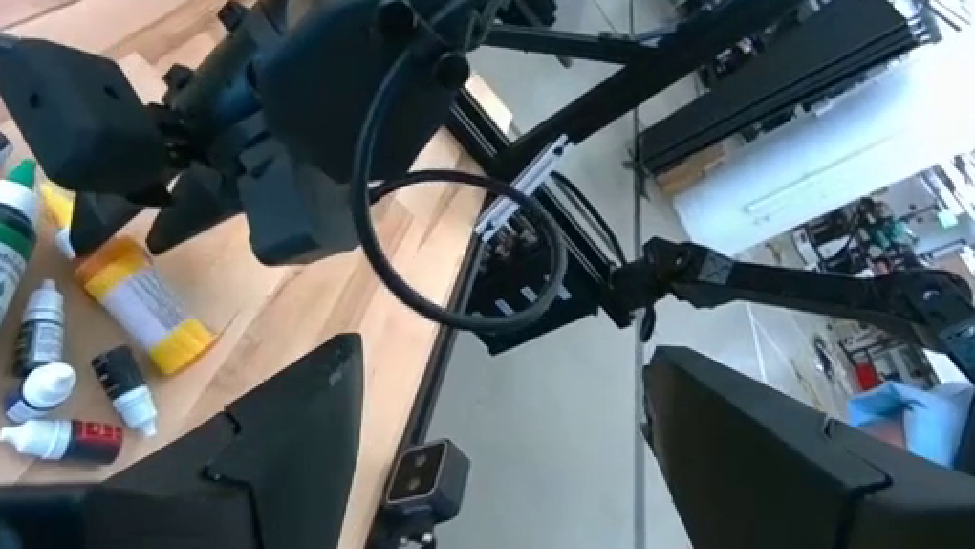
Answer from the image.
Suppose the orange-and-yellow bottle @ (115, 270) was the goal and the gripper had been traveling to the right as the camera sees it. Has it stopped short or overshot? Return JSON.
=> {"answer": "overshot"}
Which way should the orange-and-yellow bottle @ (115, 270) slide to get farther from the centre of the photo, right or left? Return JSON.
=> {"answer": "left"}
